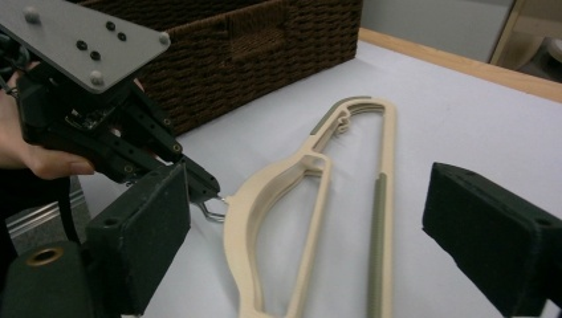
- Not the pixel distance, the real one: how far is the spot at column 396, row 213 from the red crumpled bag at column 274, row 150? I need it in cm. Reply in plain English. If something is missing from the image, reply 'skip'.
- skip
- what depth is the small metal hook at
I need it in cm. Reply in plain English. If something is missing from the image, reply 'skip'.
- Depth: 27.0 centimeters.
